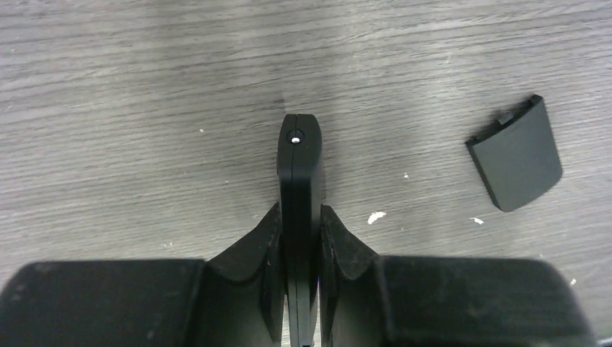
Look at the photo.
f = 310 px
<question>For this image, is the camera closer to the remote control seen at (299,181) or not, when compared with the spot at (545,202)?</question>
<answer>yep</answer>
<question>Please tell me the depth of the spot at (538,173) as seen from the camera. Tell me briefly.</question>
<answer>16.3 cm, roughly.</answer>
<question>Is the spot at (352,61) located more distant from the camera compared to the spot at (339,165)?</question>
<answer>nope</answer>
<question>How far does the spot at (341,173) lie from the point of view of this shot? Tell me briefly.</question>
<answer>Around 14.8 cm.</answer>
